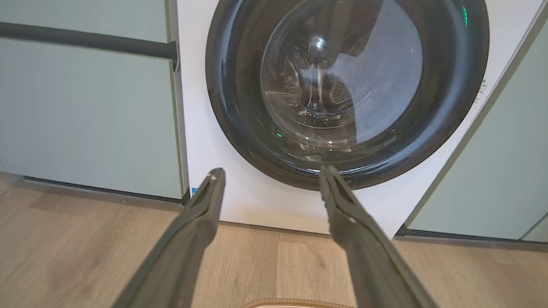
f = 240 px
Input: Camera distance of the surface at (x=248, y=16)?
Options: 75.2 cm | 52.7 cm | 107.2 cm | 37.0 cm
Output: 37.0 cm
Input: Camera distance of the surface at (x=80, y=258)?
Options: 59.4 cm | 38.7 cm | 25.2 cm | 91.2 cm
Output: 59.4 cm
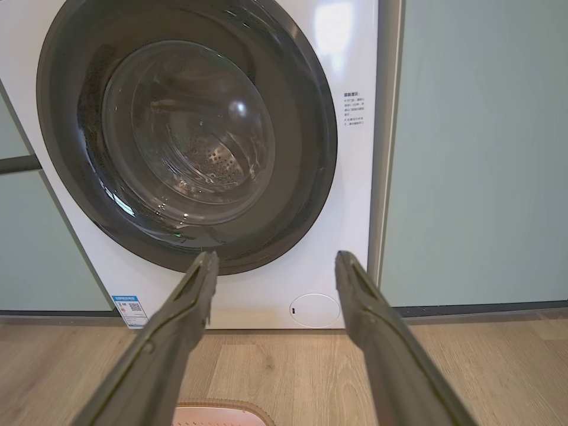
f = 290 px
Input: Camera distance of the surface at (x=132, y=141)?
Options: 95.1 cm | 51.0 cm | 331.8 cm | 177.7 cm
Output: 51.0 cm
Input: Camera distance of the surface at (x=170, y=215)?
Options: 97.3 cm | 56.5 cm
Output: 56.5 cm
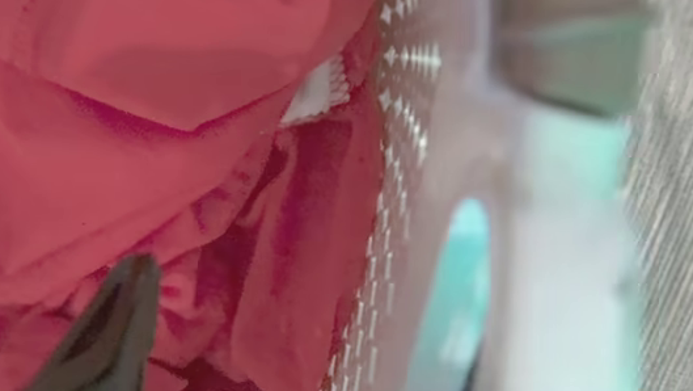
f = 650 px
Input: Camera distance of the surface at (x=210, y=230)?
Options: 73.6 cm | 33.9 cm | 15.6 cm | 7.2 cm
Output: 15.6 cm
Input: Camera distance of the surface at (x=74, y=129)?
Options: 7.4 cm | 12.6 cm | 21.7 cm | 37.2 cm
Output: 12.6 cm
